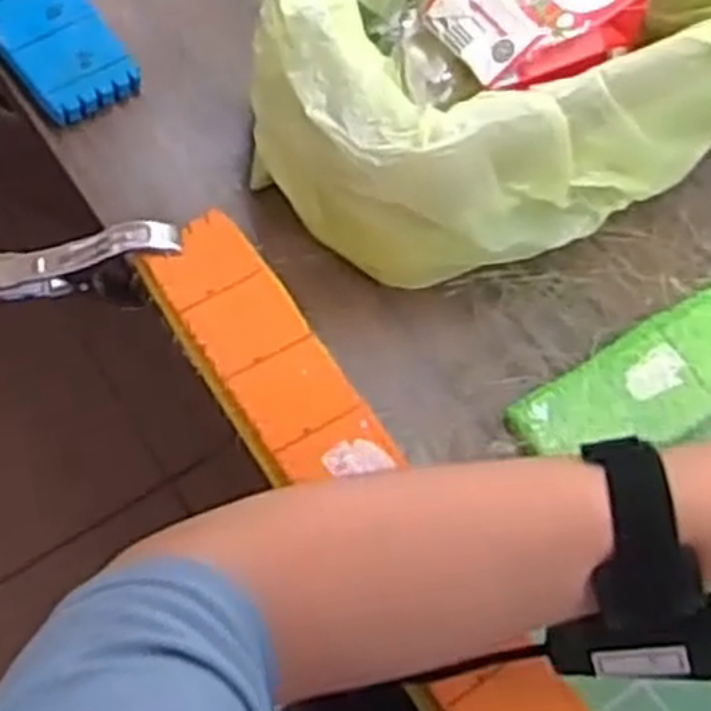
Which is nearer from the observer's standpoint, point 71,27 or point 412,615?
point 412,615

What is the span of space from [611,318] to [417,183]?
147mm

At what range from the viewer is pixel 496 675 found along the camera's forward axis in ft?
1.547

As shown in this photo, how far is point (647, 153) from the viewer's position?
0.571 m

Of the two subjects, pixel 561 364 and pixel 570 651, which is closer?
pixel 570 651

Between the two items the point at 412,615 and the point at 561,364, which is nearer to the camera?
the point at 412,615

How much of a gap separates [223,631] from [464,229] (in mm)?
247

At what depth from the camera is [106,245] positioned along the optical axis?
543mm

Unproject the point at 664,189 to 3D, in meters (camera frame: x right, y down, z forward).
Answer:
(0.171, -0.094, 0.606)

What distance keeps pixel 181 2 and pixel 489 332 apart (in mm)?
285

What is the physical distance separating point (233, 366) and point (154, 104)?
189 millimetres

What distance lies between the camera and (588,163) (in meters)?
0.548

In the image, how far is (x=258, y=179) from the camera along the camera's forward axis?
580mm

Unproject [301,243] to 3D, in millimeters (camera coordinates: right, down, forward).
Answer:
(-30, -62, 580)

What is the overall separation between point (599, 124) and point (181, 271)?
0.223m

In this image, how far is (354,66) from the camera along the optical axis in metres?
0.513

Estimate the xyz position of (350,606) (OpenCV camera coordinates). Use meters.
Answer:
(-0.003, 0.090, 0.396)

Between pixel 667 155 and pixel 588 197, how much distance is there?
0.180 feet

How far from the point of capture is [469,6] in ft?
1.845

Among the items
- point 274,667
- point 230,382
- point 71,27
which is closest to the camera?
point 274,667

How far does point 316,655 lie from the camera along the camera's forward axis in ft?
1.286

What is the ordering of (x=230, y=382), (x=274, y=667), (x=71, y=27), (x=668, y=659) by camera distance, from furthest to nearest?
(x=71, y=27) → (x=230, y=382) → (x=668, y=659) → (x=274, y=667)

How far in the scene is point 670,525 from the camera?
1.243 ft
